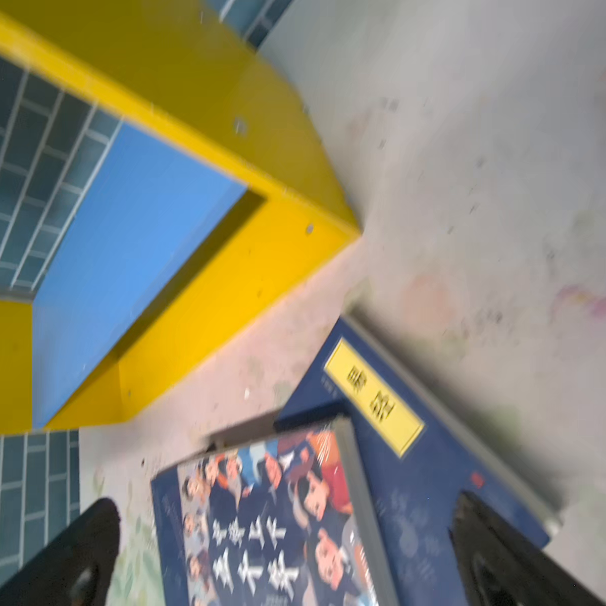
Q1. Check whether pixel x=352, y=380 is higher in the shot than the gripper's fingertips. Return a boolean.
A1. true

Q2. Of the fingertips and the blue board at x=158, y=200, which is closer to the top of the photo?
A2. the blue board at x=158, y=200

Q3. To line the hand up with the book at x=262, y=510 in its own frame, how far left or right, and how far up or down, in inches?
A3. left: 0.4 inches, down: 7.3 inches

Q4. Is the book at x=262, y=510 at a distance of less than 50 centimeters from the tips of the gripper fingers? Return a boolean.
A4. true

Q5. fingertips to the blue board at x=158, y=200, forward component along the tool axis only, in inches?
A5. around 9.4 inches

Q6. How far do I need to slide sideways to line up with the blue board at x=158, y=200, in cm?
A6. left: 9.8 centimeters

